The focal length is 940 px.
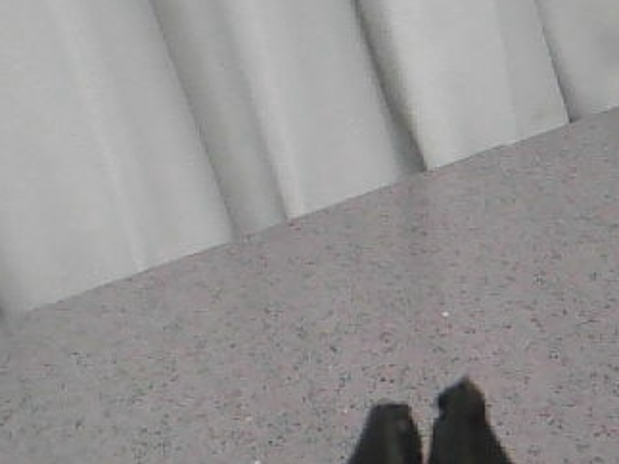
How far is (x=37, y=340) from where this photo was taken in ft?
1.959

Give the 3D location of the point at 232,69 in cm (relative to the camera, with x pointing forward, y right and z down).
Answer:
(63.5, -5.0, -10.8)

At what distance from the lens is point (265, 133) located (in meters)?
0.651

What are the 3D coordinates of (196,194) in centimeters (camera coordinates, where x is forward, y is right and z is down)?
(64.3, -7.4, -2.5)

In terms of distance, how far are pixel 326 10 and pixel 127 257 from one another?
0.211 meters

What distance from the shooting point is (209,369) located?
20.56 inches

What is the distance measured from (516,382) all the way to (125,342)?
0.239 metres

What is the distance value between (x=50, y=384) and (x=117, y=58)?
193 mm

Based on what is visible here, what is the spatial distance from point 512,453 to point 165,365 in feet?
0.702

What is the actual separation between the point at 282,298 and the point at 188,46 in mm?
181

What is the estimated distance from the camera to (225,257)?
0.641 metres

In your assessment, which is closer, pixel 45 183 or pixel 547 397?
pixel 547 397

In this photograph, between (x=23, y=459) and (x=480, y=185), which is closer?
(x=23, y=459)

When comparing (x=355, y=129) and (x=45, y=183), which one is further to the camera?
(x=355, y=129)

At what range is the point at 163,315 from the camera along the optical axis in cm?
58.9

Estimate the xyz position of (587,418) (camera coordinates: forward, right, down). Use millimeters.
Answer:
(411, 123, 83)

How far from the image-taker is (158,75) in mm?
605

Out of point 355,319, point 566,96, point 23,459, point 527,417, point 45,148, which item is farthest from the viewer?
point 566,96

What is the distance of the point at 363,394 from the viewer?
46.9 centimetres

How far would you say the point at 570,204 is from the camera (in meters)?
0.600

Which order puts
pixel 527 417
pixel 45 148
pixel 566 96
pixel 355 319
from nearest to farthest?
pixel 527 417, pixel 355 319, pixel 45 148, pixel 566 96

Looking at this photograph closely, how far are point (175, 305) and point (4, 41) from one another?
18.3 centimetres

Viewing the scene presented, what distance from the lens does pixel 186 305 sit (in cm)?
59.2
